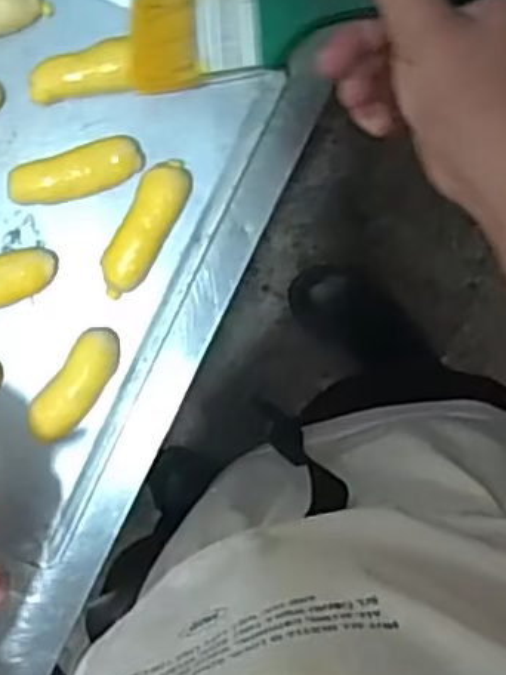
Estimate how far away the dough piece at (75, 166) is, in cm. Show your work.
Edges: (8, 195), (142, 152)
Physical size: about 8.0 cm
Apparent size = sqrt((142 - 8)^2 + (195 - 152)^2) = 141 px
Focal length: about 850 px
Distance = focal length * physical size / apparent size = 850 * 8.0 / 141 = 48.2 cm
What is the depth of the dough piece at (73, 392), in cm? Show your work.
Edges: (114, 332), (36, 438)
Physical size: about 7.7 cm
Apparent size = sqrt((114 - 36)^2 + (438 - 332)^2) = 132 px
Distance = focal length * physical size / apparent size = 850 * 7.7 / 132 = 49.6 cm
